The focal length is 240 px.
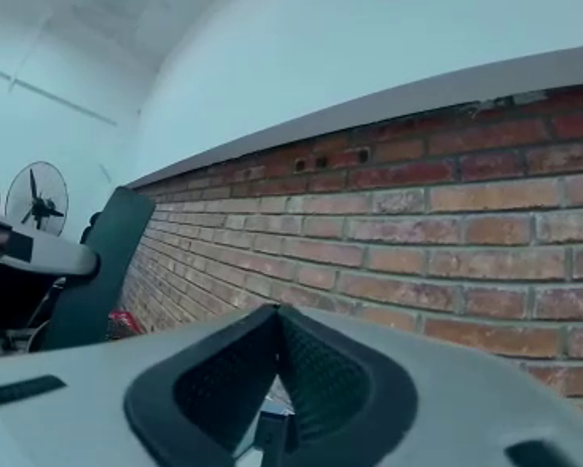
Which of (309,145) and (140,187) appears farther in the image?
(140,187)

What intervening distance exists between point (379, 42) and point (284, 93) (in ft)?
0.868

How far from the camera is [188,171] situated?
1.174 meters

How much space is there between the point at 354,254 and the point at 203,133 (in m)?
0.713

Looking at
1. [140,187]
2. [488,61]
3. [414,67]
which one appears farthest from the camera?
[140,187]

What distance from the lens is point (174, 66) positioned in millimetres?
1633

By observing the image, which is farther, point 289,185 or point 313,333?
point 289,185

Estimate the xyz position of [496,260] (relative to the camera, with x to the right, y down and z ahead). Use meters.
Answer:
(0.336, 0.057, 0.338)

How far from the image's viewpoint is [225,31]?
39.30 inches

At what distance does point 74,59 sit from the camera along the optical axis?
1584mm

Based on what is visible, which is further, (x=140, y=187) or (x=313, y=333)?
(x=140, y=187)

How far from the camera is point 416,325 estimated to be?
409mm

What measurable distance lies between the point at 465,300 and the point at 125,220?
1.627ft

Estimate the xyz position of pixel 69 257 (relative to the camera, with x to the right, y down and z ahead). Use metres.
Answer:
(-0.178, 0.027, 0.153)

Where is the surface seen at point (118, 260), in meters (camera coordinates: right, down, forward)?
(-0.155, 0.030, 0.190)

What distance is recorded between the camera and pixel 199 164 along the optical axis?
3.166 ft

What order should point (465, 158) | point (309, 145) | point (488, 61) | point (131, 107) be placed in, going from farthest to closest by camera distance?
point (131, 107)
point (309, 145)
point (465, 158)
point (488, 61)

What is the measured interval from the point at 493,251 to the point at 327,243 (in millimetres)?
335

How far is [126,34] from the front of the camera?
176.4 cm

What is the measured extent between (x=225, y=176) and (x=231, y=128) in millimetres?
266

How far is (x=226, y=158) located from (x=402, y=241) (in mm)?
669

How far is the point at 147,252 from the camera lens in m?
1.377

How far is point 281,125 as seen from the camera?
1.783 ft
